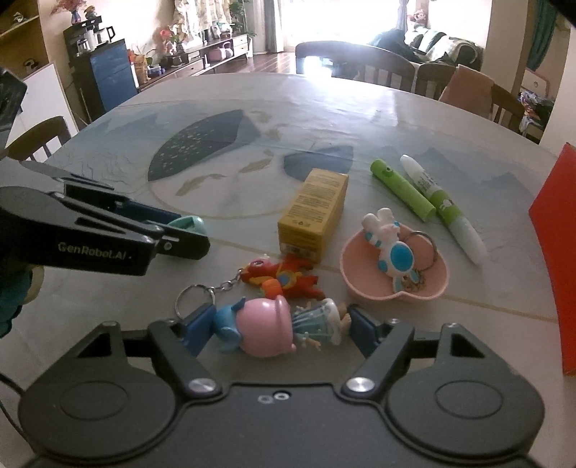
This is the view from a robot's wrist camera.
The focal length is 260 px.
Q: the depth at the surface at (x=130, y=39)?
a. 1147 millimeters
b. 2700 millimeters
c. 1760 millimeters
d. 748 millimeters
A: c. 1760 millimeters
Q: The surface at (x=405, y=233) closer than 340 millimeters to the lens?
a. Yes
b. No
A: a. Yes
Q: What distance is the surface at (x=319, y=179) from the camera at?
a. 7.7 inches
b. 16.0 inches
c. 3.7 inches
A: a. 7.7 inches
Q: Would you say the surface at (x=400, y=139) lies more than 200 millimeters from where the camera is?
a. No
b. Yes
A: b. Yes
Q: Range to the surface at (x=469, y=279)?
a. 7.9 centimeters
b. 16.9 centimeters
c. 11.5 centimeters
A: b. 16.9 centimeters
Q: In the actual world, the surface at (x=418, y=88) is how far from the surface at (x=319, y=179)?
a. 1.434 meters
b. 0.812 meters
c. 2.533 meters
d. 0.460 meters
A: b. 0.812 meters
